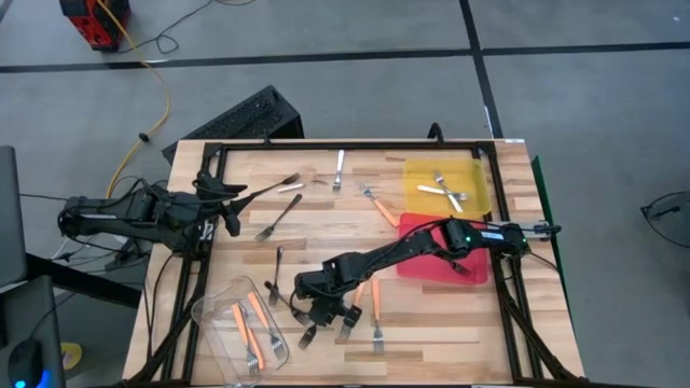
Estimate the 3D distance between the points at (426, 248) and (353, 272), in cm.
17.1
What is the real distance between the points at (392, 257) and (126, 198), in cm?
58.6
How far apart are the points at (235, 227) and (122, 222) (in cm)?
33.2
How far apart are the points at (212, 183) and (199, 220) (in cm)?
9.5
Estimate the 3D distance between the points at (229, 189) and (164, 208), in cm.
17.6
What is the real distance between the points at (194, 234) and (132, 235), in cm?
14.6
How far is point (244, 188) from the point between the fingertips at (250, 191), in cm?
1.8
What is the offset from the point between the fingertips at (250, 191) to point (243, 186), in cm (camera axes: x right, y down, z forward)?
-1.7, -1.1, -0.8
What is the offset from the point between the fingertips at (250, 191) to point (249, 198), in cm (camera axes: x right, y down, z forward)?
0.4, 1.9, -2.4
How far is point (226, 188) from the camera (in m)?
0.841
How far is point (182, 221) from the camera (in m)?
0.709
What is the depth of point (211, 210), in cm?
78.2
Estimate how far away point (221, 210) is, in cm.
80.9
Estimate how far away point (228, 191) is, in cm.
85.2
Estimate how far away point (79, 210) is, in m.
0.754
